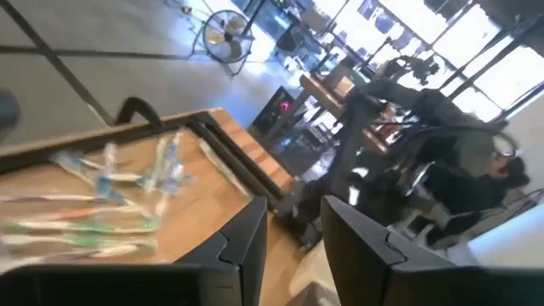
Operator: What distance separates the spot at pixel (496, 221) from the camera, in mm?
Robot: Around 3897 millimetres.
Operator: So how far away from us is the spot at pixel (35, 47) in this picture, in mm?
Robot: 1714 millimetres or so.
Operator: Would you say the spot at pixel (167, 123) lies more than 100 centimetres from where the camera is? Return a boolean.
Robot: False
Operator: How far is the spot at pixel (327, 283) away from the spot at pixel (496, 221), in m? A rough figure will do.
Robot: ~4.64 metres
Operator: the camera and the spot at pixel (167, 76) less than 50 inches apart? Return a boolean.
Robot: False
